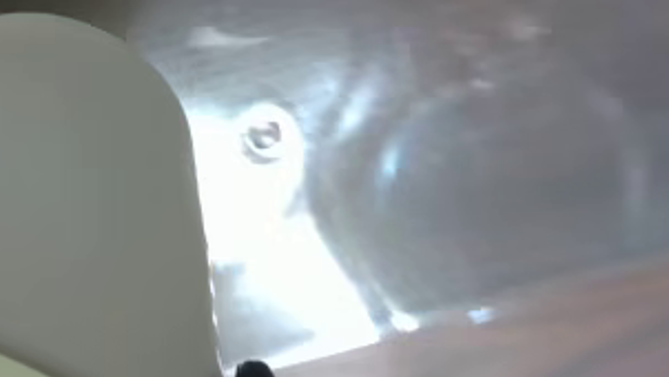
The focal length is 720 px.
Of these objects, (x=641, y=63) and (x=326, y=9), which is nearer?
(x=326, y=9)

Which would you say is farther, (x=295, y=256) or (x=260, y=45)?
(x=295, y=256)

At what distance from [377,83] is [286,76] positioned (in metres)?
0.025

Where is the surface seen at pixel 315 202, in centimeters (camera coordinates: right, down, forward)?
(-0.6, 0.4, 21.3)

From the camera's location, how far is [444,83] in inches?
7.96

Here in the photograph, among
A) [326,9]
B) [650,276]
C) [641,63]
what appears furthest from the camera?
[650,276]

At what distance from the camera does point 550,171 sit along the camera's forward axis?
223mm

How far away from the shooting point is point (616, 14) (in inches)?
7.99

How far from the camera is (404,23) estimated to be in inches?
7.56

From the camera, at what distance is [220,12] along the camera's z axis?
180 millimetres

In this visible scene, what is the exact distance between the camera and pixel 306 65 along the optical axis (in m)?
0.192

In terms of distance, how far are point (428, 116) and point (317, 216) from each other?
4.3cm

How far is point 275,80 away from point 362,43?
2.5 centimetres

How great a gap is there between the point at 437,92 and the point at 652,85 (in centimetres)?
6.0

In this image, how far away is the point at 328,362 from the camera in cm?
24.4

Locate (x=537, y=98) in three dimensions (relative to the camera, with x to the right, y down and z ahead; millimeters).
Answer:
(55, -25, 210)

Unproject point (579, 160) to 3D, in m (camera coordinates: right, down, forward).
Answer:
(0.069, -0.009, 0.223)

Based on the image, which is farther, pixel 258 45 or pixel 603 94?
pixel 603 94

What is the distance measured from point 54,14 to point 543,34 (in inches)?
5.07

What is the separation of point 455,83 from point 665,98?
6.1cm

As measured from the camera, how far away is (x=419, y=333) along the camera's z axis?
244 millimetres

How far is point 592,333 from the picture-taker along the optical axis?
0.843 ft

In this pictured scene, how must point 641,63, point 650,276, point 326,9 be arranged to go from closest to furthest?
point 326,9
point 641,63
point 650,276
